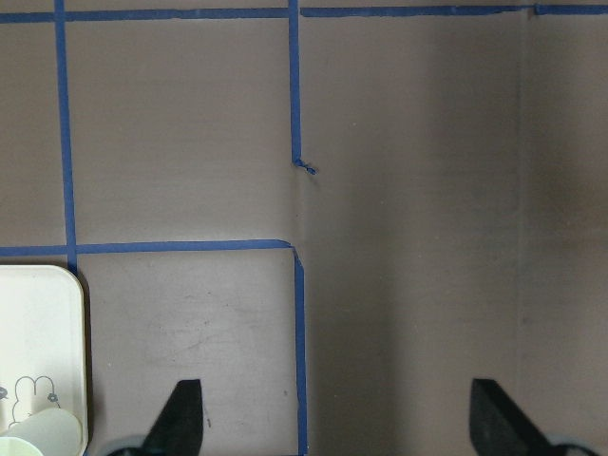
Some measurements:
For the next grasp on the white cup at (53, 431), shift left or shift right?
For the white cup at (53, 431), it's left.

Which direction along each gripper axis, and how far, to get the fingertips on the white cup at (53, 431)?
It's 26.0cm to the left, 16.8cm down and 24.7cm forward in the gripper's frame.

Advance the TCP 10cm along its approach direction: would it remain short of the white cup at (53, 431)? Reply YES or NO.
YES.

